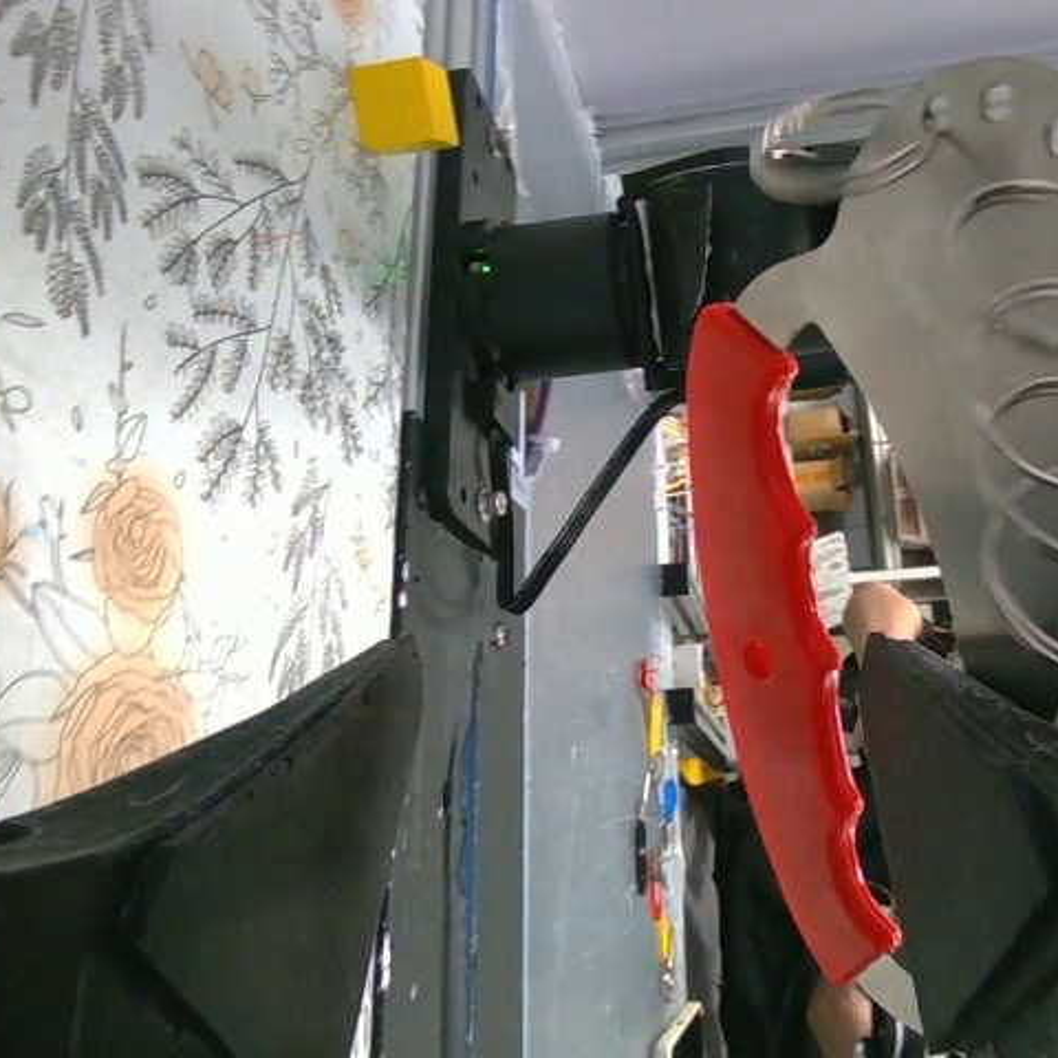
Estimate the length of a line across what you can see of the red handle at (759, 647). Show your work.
Physical size ≈ 2.0 cm
Edge pixels: (715, 656), (828, 635)
Apparent size = √((828 − 715)² + (656 − 635)²) = 115 px
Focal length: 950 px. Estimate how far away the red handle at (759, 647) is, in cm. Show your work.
Distance from the camera = focal length × physical size ÷ apparent size = 950 × 2.0 ÷ 115 = 16.5 cm
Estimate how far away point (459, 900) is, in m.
0.33
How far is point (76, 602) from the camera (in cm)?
17.1
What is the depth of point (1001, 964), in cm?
8.9
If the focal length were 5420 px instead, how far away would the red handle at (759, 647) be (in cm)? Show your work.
Distance from the camera = focal length × physical size ÷ apparent size = 5420 × 2.0 ÷ 115 = 94.3 cm
